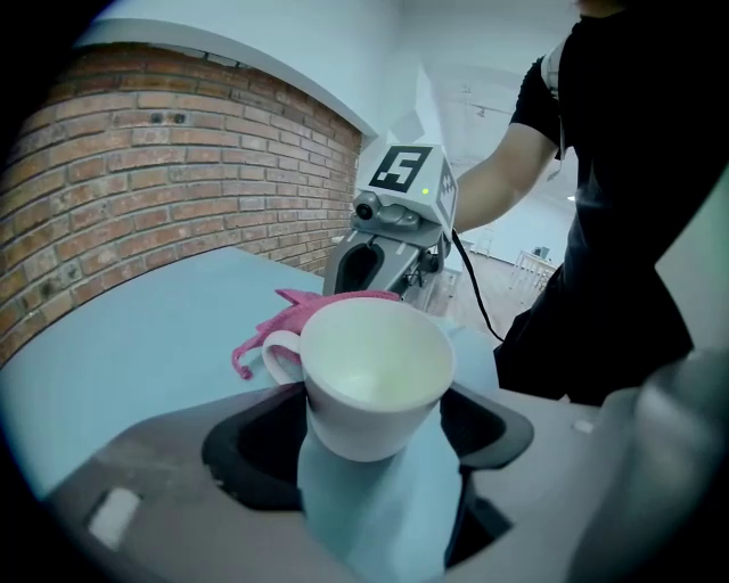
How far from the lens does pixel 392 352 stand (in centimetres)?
10.6

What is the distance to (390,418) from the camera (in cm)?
6.8

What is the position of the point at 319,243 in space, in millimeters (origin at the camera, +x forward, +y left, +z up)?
(959, 282, 315)

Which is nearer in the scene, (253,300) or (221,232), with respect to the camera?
(253,300)

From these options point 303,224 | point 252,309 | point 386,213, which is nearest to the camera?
point 386,213

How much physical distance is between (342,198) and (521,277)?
11.539 feet

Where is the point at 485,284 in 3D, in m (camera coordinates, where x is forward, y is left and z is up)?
(2.416, -1.871, 0.203)

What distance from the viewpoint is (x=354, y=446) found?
9.3 centimetres

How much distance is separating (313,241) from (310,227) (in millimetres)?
90

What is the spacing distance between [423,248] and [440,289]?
82.46 inches

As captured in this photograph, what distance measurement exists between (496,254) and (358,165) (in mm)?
4234

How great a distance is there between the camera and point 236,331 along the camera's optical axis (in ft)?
0.63

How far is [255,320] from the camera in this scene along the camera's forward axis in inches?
8.50

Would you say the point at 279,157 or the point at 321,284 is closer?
the point at 321,284

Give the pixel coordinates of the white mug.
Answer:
(374,377)

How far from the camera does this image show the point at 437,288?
6.763 ft

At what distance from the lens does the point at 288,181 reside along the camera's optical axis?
0.63 m

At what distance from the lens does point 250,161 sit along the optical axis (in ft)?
1.47
